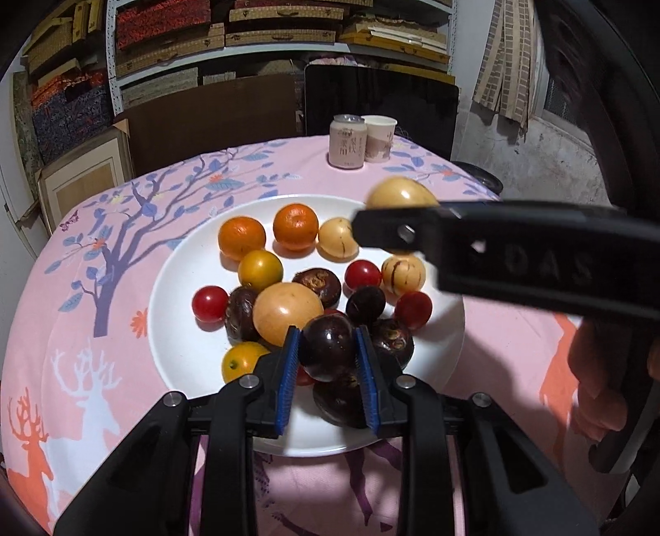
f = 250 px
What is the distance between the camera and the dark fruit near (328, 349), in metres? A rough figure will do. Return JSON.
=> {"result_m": 0.11}
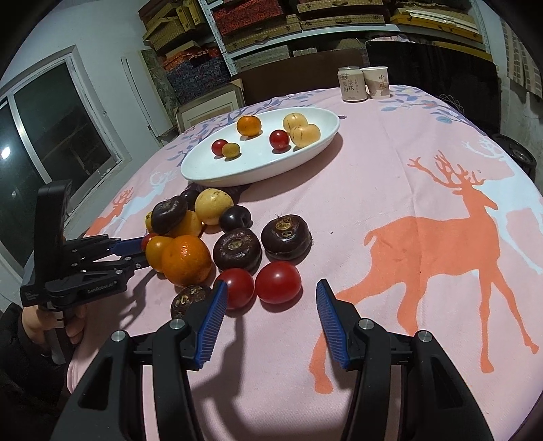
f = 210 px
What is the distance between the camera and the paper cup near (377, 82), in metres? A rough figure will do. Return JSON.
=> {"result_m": 0.36}
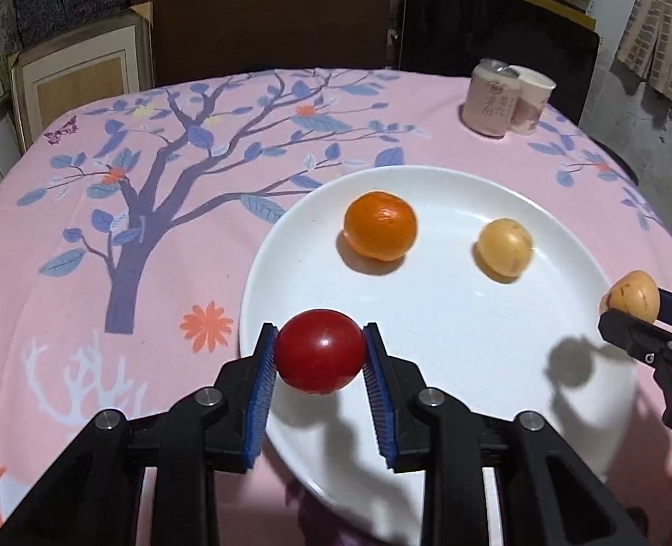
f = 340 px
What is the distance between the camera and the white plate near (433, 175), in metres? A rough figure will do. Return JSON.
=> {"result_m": 0.25}
